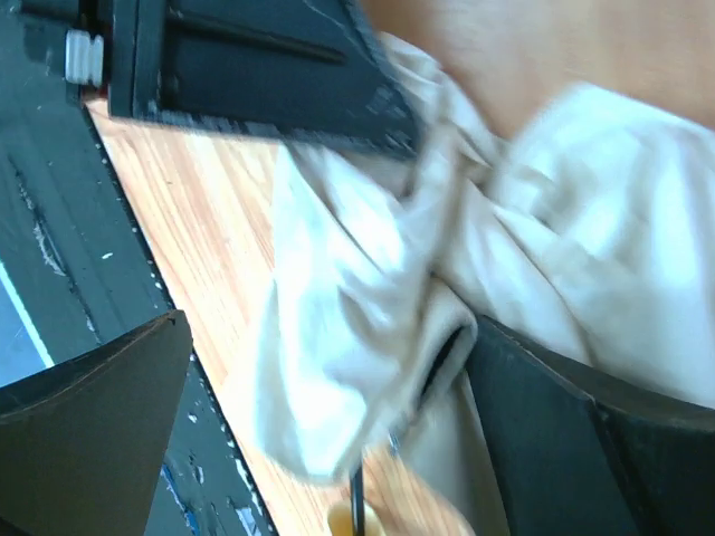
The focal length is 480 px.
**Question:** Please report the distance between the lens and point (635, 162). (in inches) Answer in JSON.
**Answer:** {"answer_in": 6.0}

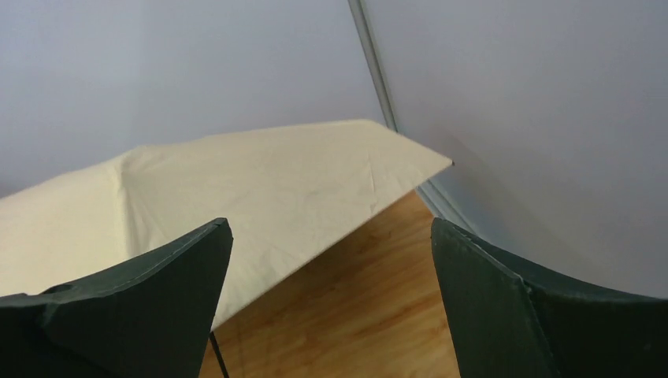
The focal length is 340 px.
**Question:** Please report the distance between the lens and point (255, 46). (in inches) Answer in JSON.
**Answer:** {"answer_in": 28.5}

